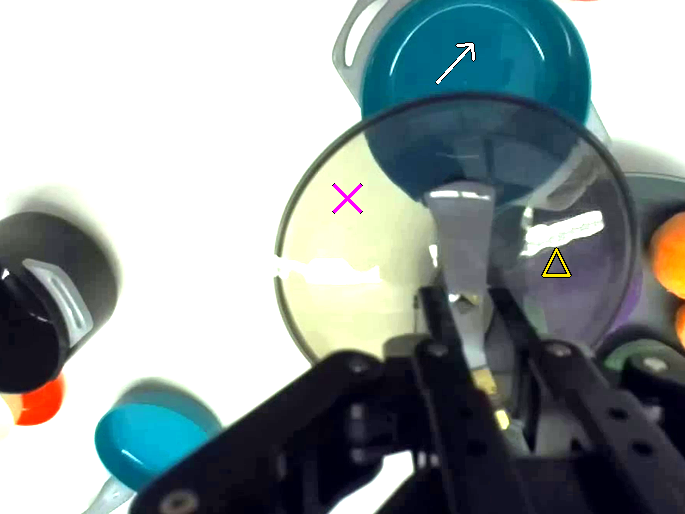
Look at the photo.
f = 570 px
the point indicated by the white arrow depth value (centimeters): 32.0
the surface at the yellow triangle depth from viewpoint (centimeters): 17.9
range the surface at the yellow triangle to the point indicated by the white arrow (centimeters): 18.7
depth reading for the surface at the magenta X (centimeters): 18.1
